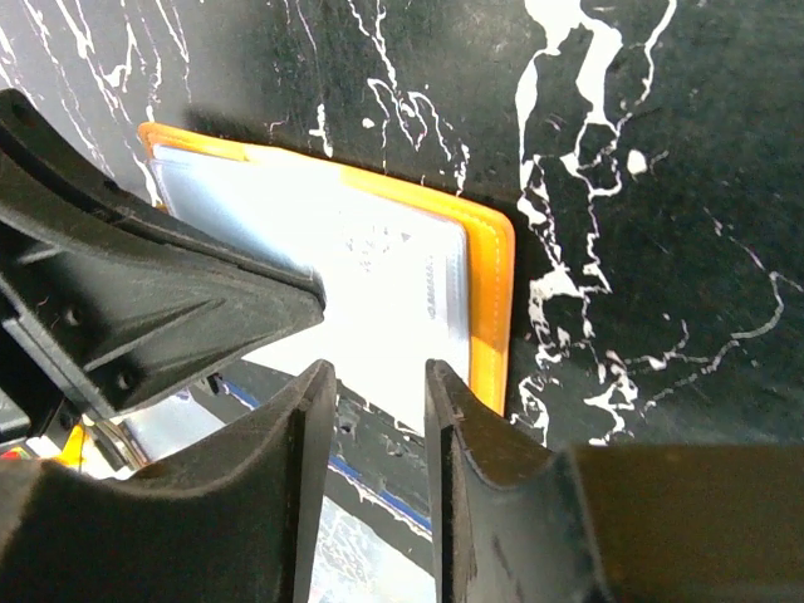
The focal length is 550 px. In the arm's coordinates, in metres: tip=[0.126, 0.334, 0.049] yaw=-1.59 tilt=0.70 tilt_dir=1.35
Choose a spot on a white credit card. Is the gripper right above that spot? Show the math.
White credit card: pixel (382, 251)
Going straight down, the gripper lands at: (435, 318)
Error right in the image ≈ -0.019 m
Error up in the image ≈ 0.017 m
Image right, in the arm's axes = (cos(yaw), sin(yaw)) = (cos(-1.59), sin(-1.59)) = (-0.019, -1.000)
Image up, in the arm's axes = (-sin(yaw), cos(yaw)) = (1.000, -0.019)
Move = error right × image right + error up × image up = -0.019 × (-0.019, -1.000) + 0.017 × (1.000, -0.019) = (0.017, 0.019) m
New position = tip + move = (0.126, 0.334) + (0.017, 0.019) = (0.143, 0.353) m
Length of the move = √(0.017² + 0.019²) = 0.025 m
Lined up (within 0.02 m)? 0.025 ≥ 0.02, so no
